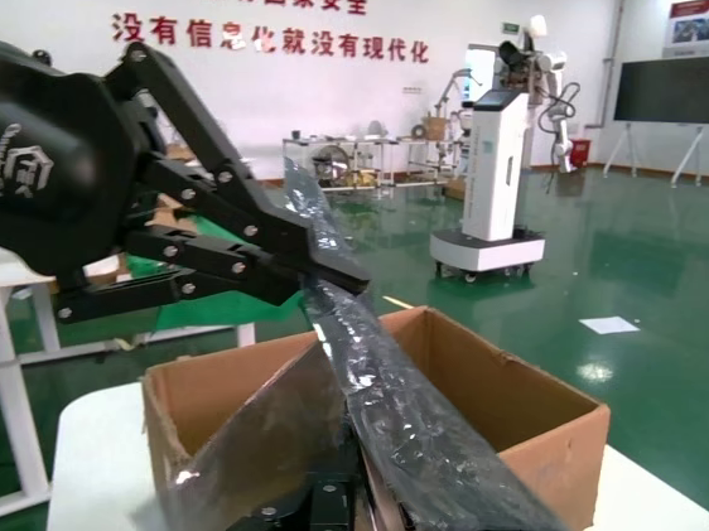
From the lens, pixel 418,273 is about 11.1ft away.
Depth-wise, of pixel 131,490 and pixel 392,111, the nearer is pixel 131,490.
The camera sees pixel 698,212 at a depth of 16.6ft.
The depth gap between pixel 535,381 and the farther pixel 603,352 is 6.0ft.
In camera coordinates, pixel 674,322 has a depth of 8.6ft.
The straight-line distance between pixel 674,322 and pixel 698,212 is 10.5ft.
